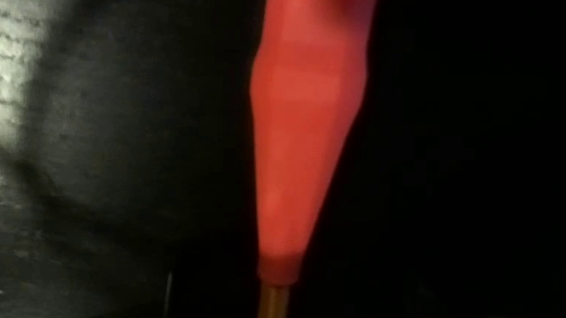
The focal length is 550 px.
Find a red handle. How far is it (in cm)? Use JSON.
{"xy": [307, 88], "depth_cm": 13.3}
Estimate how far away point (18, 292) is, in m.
0.17
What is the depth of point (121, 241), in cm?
16.6
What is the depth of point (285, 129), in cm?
13.8
